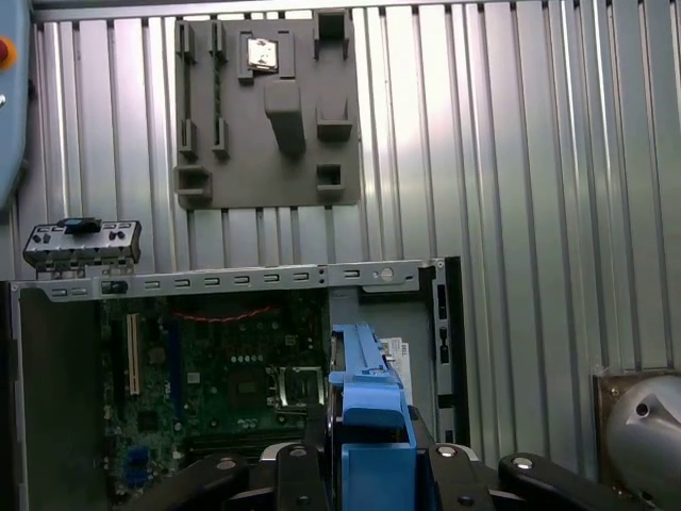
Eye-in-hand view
The camera is separated from point 546,421 by 49.5 centimetres.
Point 214,81 has a depth from the camera of 46.8 centimetres.
Of the two, point 455,495 and point 582,332, the one nearest the camera is point 455,495.
Point 379,35 lies at roughly 49.9 centimetres from the camera.
The distance between the camera and point 63,477 comes out to 36.7 centimetres.
Point 507,342 has a depth from the camera of 49.5 centimetres.
